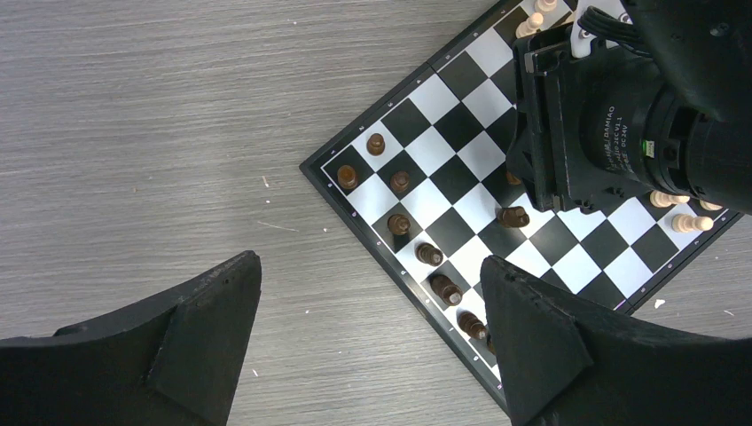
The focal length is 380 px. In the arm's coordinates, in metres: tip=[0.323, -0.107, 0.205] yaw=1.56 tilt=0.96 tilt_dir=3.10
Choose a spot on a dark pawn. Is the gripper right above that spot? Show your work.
Dark pawn: at (445, 287)
Going straight down, the gripper lands at: (363, 253)
Error right in the image: about 0.059 m
Error up in the image: about -0.024 m
Image right, in the arm's axes = (cos(yaw), sin(yaw)) = (cos(1.56), sin(1.56)) = (0.011, 1.000)
Image up, in the arm's axes = (-sin(yaw), cos(yaw)) = (-1.000, 0.011)
Move = error right * image right + error up * image up = 0.059 * (0.011, 1.000) + (-0.024) * (-1.000, 0.011) = (0.025, 0.059) m
New position = tip + move = (0.323, -0.107) + (0.025, 0.059) = (0.348, -0.048) m
Distance to move = sqrt(0.025^2 + 0.059^2) = 0.064 m
Lined up (within 0.02 m)? 0.064 >= 0.02, so no
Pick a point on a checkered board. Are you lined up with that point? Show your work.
Checkered board: at (607, 255)
Going straight down, the gripper lands at: (363, 253)
Error right in the image: about 0.208 m
Error up in the image: about -0.002 m
Image right, in the arm's axes = (cos(yaw), sin(yaw)) = (cos(1.56), sin(1.56)) = (0.011, 1.000)
Image up, in the arm's axes = (-sin(yaw), cos(yaw)) = (-1.000, 0.011)
Move = error right * image right + error up * image up = 0.208 * (0.011, 1.000) + (-0.002) * (-1.000, 0.011) = (0.004, 0.208) m
New position = tip + move = (0.323, -0.107) + (0.004, 0.208) = (0.327, 0.101) m
Distance to move = sqrt(0.004^2 + 0.208^2) = 0.208 m
Lined up (within 0.02 m)? 0.208 >= 0.02, so no
